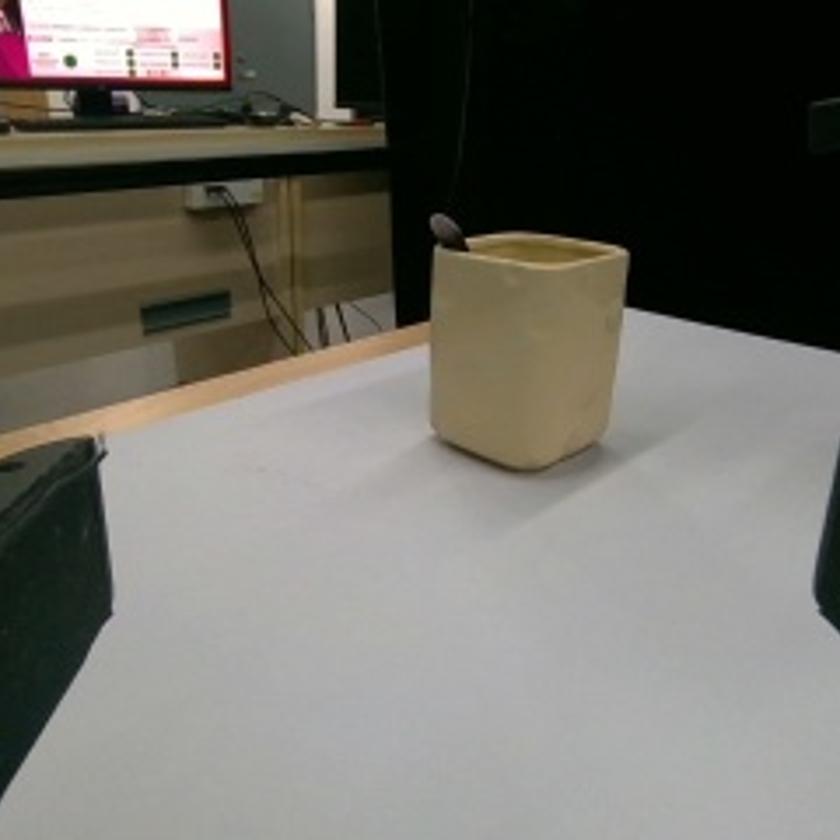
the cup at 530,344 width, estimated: 9.7 centimeters
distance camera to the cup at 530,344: 36.1 centimeters
